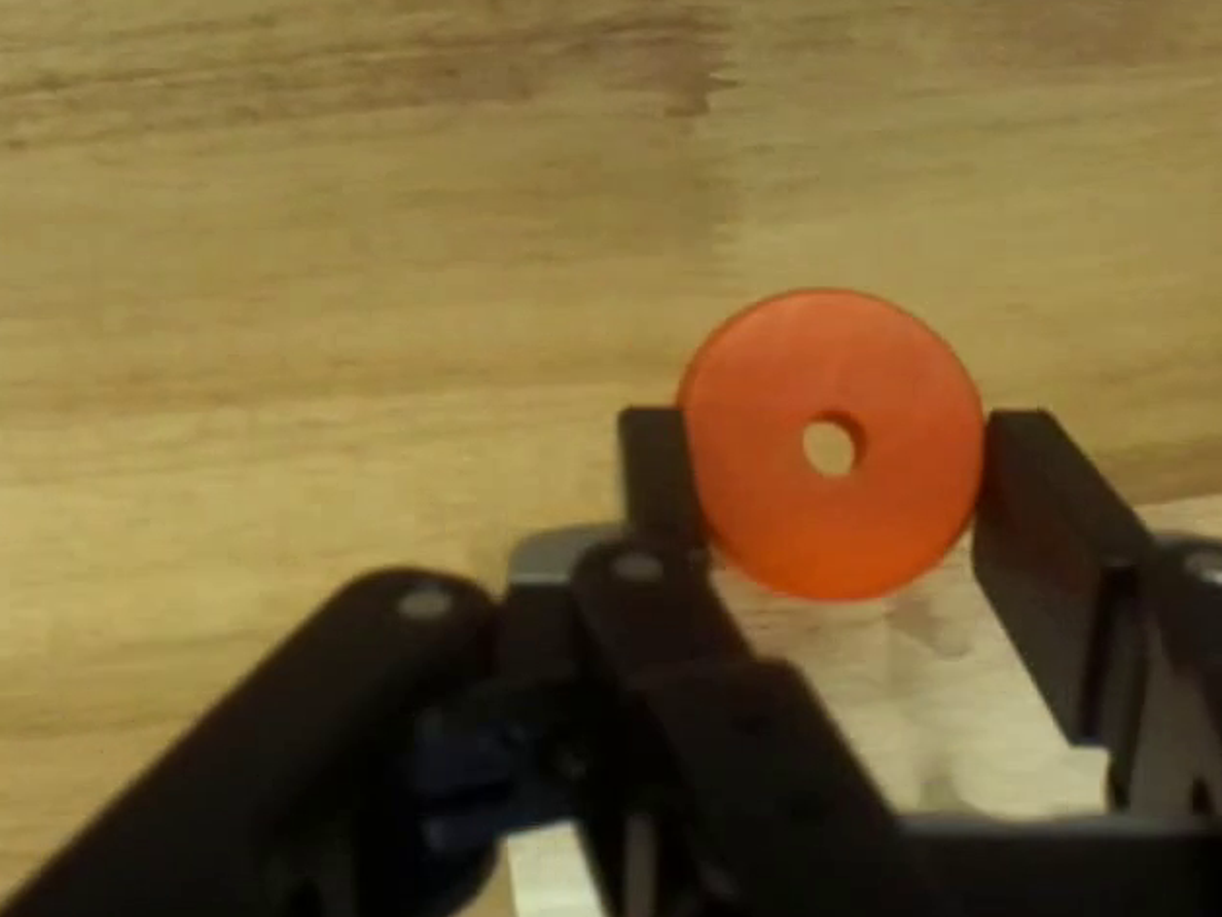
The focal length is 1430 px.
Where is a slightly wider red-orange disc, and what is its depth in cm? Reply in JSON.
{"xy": [826, 355], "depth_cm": 16.2}
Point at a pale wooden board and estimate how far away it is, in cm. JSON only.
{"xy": [911, 660], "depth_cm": 23.3}
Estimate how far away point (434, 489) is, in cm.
23.0
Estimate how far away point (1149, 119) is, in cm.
24.8
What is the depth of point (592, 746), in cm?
12.0
